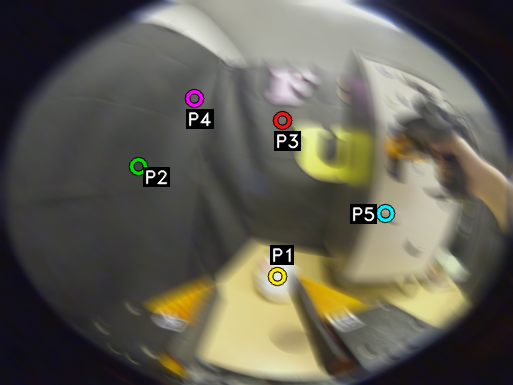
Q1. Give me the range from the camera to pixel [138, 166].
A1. around 58.2 cm

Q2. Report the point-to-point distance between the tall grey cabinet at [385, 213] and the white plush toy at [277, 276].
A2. around 39.4 cm

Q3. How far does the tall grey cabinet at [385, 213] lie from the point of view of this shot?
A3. around 35.2 cm

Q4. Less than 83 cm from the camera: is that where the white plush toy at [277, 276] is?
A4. yes

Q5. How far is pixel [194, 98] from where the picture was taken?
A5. around 79.0 cm

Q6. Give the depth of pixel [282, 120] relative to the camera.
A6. around 88.4 cm

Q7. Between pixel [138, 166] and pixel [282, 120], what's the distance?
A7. around 78.6 cm

